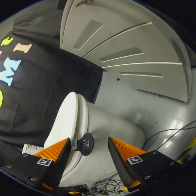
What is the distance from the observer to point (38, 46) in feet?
2.467

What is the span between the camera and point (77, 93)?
107.5 centimetres

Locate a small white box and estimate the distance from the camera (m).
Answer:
(32, 149), 0.347 m

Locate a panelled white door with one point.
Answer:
[128, 54]

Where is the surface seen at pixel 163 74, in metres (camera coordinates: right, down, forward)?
(0.184, -0.075, 0.193)

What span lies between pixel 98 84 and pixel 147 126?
0.918 metres

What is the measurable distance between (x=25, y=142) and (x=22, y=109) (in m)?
0.510

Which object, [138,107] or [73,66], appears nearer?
[138,107]

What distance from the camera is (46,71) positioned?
86.6 centimetres

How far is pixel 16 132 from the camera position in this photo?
676 millimetres

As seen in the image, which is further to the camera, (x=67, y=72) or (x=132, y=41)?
(x=67, y=72)

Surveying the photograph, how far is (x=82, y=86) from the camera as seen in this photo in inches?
43.29

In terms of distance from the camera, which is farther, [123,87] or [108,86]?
[108,86]

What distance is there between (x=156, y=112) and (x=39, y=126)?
45.17 inches

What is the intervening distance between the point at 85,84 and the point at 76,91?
0.504 ft

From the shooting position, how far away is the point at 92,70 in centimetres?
115.6

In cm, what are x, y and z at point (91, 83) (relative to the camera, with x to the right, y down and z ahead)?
(-8.2, -21.3, 116.6)

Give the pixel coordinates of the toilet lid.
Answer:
(65,120)

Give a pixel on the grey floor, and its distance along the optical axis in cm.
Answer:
(156, 109), 43.2 cm

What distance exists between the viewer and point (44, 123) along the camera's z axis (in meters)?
0.880

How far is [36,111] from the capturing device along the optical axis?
83.0cm
